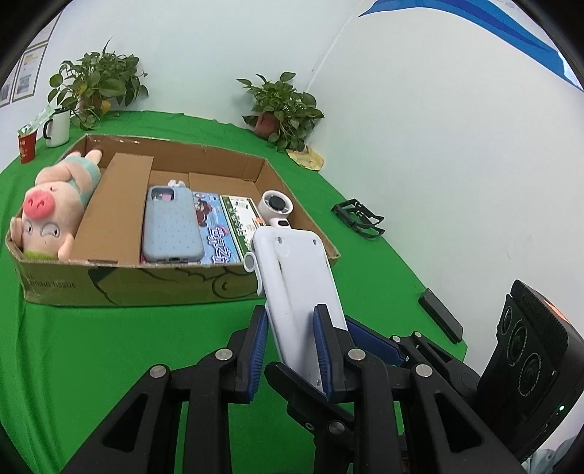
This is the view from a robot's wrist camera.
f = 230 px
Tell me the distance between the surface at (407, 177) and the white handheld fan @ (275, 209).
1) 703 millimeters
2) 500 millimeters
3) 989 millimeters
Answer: 2
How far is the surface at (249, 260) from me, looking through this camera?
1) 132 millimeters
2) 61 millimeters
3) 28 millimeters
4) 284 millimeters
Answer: 1
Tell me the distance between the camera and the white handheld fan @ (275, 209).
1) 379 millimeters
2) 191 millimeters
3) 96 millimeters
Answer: 1
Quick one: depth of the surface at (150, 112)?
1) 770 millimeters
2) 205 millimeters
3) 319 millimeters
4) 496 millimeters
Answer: 1
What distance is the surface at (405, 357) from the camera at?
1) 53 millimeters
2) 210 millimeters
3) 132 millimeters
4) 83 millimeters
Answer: 3
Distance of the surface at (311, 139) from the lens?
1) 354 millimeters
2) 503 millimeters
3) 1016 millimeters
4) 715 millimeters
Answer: 3
